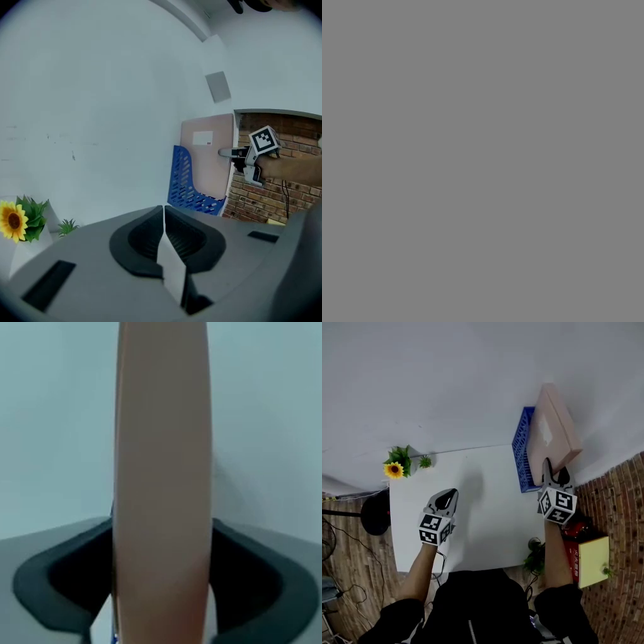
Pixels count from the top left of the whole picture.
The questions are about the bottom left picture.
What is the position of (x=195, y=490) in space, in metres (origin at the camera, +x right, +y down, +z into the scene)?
(0.013, 0.003, 0.077)

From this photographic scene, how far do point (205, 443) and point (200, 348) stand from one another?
44 mm

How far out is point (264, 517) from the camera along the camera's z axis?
31.6 cm

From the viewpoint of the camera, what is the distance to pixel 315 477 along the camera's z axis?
301mm

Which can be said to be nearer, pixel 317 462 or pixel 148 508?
pixel 148 508

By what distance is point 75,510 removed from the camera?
0.326 m

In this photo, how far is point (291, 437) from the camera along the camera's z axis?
290 mm

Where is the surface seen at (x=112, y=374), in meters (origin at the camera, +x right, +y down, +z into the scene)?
(-0.084, -0.181, 0.283)

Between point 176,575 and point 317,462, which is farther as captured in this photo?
point 317,462

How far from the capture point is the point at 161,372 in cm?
7.0

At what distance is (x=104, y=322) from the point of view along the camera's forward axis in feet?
0.865

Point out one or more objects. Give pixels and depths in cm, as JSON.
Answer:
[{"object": "folder", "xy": [163, 476], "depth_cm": 7.5}]

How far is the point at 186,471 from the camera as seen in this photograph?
0.076 m

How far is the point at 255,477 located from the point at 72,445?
0.315 metres

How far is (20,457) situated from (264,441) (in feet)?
1.445

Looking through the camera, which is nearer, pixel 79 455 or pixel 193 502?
pixel 193 502

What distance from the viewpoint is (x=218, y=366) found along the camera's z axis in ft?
0.898

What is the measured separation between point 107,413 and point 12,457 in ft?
0.699
